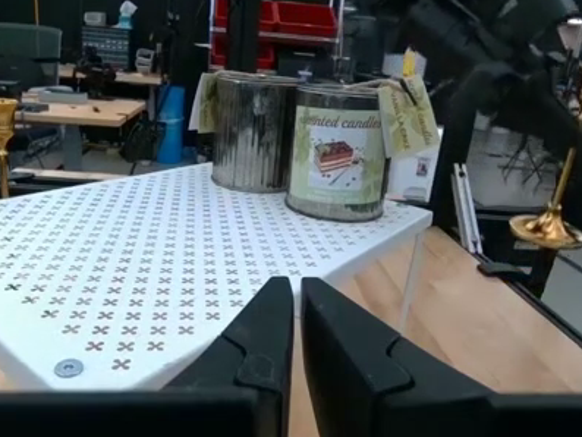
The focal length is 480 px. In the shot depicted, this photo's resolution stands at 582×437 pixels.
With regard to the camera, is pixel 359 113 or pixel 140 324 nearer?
pixel 140 324

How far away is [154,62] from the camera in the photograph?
3.370 m

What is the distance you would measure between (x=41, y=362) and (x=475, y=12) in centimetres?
47.7

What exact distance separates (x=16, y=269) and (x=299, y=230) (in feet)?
0.556

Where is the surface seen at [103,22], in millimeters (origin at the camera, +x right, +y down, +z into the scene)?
(-1321, -1376, 3231)

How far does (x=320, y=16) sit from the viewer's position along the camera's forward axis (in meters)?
2.962

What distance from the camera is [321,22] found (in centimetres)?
297.4

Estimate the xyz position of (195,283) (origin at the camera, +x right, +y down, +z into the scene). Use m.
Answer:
(-0.047, 0.032, 0.229)

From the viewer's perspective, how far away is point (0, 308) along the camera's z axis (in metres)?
0.187

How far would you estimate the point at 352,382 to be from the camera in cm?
6.8

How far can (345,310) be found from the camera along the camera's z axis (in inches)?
3.39

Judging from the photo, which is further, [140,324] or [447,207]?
[447,207]

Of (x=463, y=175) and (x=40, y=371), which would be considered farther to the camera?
(x=463, y=175)

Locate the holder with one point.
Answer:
(549, 226)

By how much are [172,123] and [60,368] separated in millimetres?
3231

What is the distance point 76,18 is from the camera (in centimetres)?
319.0

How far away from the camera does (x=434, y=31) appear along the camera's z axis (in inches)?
18.78

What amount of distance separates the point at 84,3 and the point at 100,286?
11.793ft
